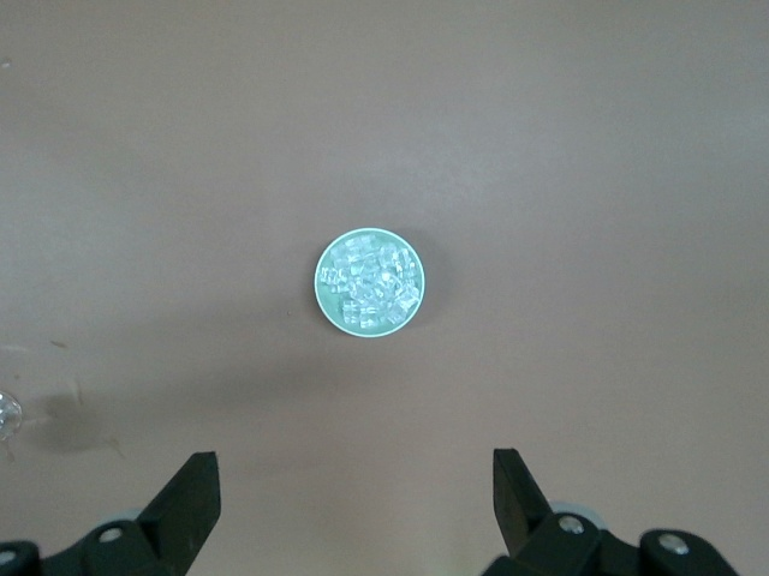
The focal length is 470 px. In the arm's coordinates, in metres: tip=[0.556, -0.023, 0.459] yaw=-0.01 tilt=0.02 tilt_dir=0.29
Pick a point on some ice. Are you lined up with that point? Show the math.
Ice: pixel (371, 280)
Where the gripper would land: (368, 300)
Gap right in the picture ≈ 0.005 m
Gap up in the picture ≈ 0.025 m
Picture right, in the arm's axes = (cos(yaw), sin(yaw)) = (cos(-0.01), sin(-0.01)) = (1.000, -0.010)
Picture up, in the arm's axes = (-sin(yaw), cos(yaw)) = (0.010, 1.000)
Move = gap right × picture right + gap up × picture up = 0.005 × (1.000, -0.010) + 0.025 × (0.010, 1.000) = (0.005, 0.025) m
Goal = tip + move = (0.556, -0.023) + (0.005, 0.025) = (0.561, 0.002) m
Length of the move = √(0.005² + 0.025²) = 0.025 m
Lined up (within 0.02 m)? 0.025 ≥ 0.02, so no
